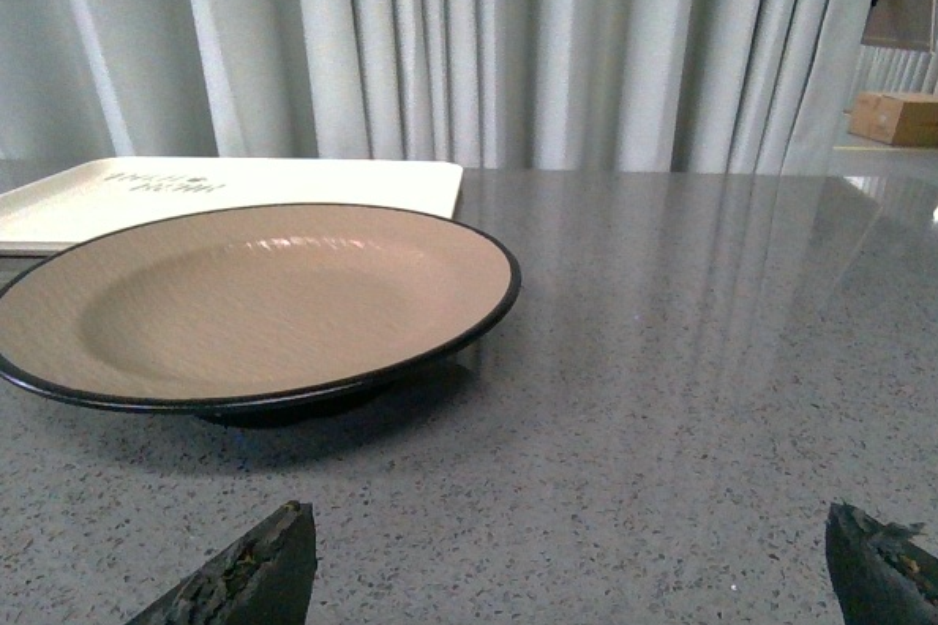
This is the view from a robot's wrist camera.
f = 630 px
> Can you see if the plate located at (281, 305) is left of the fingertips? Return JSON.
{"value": true}
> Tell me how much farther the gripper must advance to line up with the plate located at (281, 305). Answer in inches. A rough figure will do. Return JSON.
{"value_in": 9}
